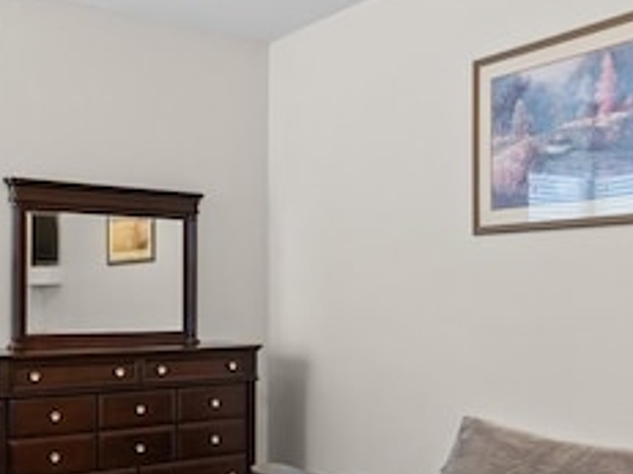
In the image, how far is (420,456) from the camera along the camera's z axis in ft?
13.0

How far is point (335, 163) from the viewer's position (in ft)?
15.0

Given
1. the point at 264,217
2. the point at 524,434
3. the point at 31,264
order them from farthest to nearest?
the point at 264,217, the point at 31,264, the point at 524,434

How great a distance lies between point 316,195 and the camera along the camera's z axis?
15.4 feet

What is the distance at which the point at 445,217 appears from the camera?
3908 mm

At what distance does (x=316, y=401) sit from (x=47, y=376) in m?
1.50

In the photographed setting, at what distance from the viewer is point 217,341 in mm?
4708

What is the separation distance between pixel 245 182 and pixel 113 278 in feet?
3.36

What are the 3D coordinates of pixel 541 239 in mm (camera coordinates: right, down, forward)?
(882, 18, 3469)

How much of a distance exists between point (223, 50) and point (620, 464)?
10.2 feet

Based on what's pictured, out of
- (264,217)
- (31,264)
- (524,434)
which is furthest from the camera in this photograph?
(264,217)

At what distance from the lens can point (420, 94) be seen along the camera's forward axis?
13.4ft

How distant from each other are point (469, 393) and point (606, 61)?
1.45m

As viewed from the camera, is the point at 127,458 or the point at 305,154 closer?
the point at 127,458

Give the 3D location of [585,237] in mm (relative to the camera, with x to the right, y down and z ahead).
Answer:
(1004, 7, 3312)

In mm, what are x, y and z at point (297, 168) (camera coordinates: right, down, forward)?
(-116, -374, 4832)

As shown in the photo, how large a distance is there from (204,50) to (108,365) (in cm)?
191

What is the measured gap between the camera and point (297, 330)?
15.6 ft

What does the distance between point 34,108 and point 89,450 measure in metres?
1.70

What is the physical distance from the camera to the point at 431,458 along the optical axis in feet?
12.8

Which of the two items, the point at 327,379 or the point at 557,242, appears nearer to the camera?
the point at 557,242

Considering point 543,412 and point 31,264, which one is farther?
point 31,264

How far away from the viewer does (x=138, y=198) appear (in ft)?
14.4
